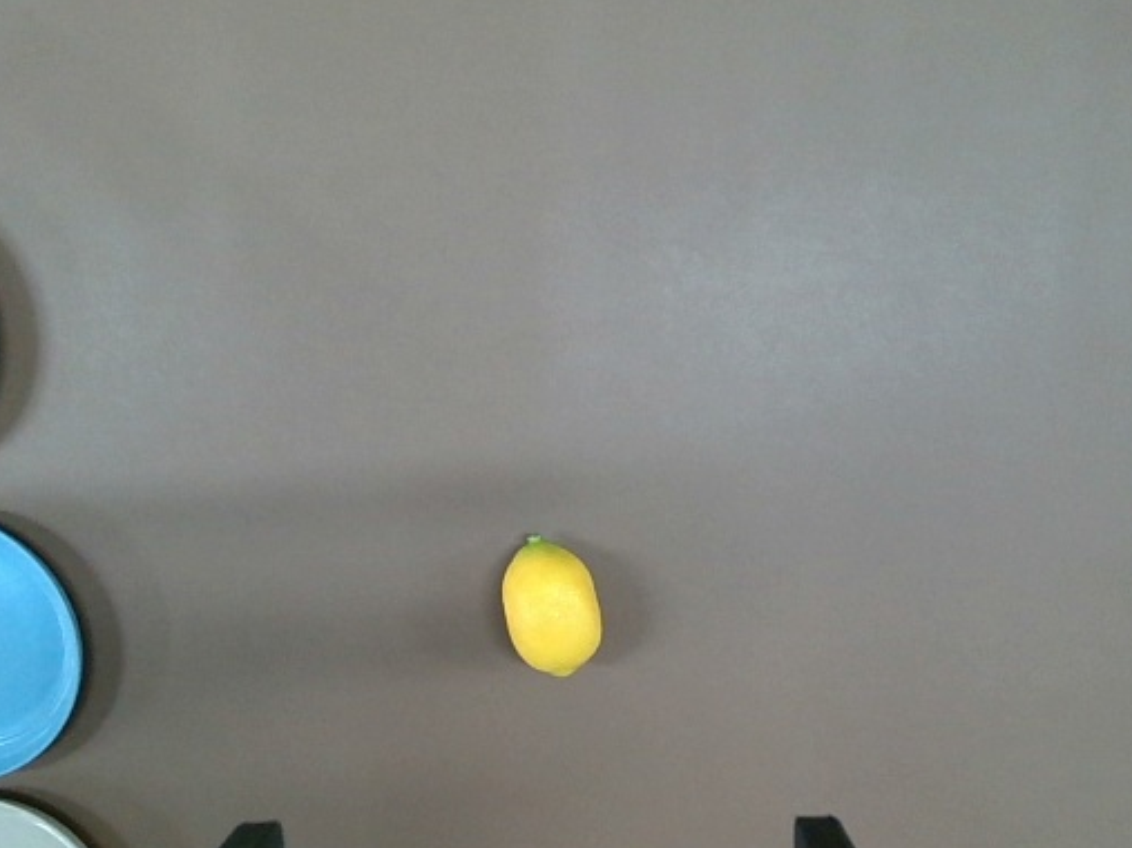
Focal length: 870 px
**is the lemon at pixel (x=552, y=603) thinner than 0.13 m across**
Yes

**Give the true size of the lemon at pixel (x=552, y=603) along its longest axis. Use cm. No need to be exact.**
9 cm

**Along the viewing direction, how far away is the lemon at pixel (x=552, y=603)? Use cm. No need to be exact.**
54 cm

